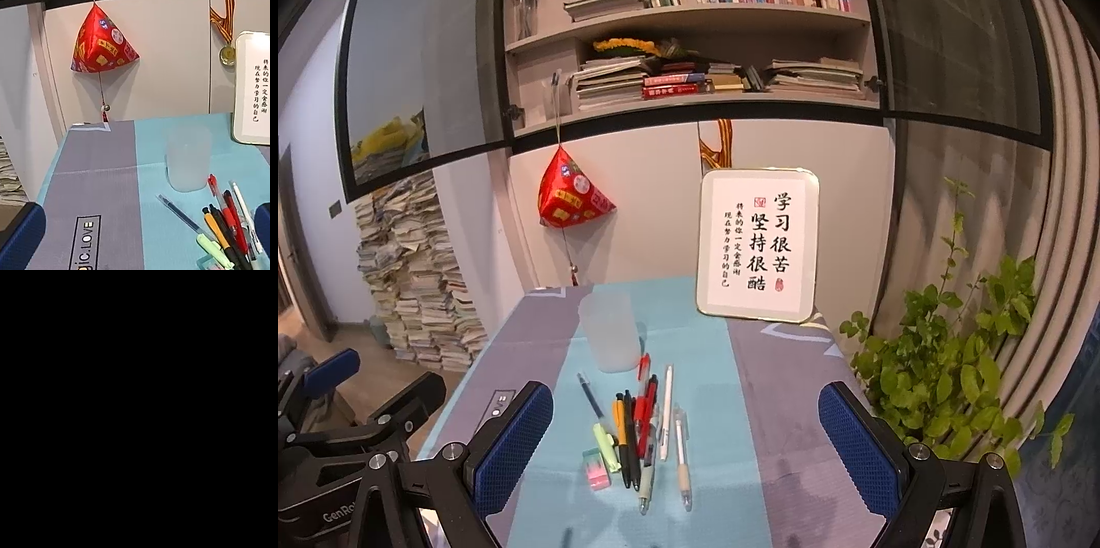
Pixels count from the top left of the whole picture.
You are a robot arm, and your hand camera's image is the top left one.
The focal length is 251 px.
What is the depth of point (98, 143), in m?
0.552
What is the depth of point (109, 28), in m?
0.636
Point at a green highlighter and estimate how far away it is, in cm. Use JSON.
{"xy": [213, 249], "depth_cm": 29.5}
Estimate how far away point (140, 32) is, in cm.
71.9
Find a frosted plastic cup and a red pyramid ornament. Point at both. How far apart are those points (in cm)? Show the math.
Frosted plastic cup: pixel (188, 163), depth ≈ 37.7 cm
Red pyramid ornament: pixel (103, 47), depth ≈ 60.8 cm
Difference in the image plane ≈ 32.3 cm
Depth difference = 60.8 - 37.7 = 23.1 cm
Total distance = √(difference in the image plane² + depth difference²) = √(32.3² + 23.1²) = 39.7 cm
